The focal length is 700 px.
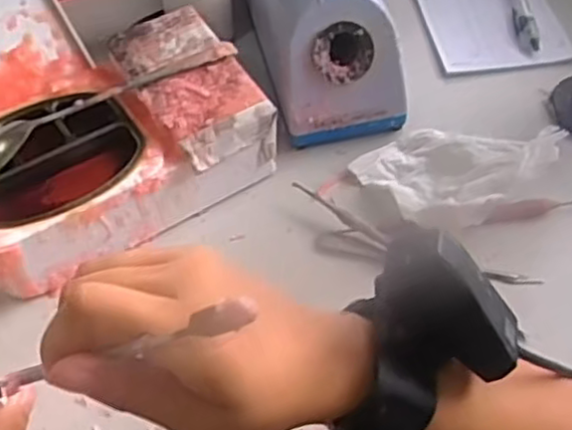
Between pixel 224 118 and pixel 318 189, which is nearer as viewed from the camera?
pixel 224 118

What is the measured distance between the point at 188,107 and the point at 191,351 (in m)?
0.227

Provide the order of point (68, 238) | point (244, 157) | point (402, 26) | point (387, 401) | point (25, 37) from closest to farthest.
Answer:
point (387, 401) → point (68, 238) → point (244, 157) → point (25, 37) → point (402, 26)

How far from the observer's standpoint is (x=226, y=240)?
44.8 cm

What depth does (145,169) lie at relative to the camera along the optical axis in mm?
415

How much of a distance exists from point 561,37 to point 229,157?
288 millimetres

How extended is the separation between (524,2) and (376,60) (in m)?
0.184

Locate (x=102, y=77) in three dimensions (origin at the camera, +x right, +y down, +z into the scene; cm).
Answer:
(-11.7, -8.8, 46.0)

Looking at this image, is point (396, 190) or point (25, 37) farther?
point (25, 37)

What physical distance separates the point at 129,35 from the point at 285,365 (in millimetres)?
283

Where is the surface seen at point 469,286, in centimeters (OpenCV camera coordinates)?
(7.0, 2.7, 26.3)

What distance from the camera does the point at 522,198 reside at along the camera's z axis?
42.8 cm

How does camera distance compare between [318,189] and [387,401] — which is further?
[318,189]

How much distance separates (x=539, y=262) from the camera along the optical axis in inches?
17.17

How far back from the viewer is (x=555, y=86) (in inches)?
19.95

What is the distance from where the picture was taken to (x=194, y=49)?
0.455 metres

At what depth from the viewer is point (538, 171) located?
428mm

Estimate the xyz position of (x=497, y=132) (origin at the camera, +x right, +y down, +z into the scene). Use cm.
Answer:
(15.0, -5.8, 49.0)

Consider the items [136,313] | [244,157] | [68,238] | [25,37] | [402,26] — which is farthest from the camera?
[402,26]

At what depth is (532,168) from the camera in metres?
0.424

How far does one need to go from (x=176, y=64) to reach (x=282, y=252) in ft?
0.442

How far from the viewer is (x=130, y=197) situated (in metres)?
0.413

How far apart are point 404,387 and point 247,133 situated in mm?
208
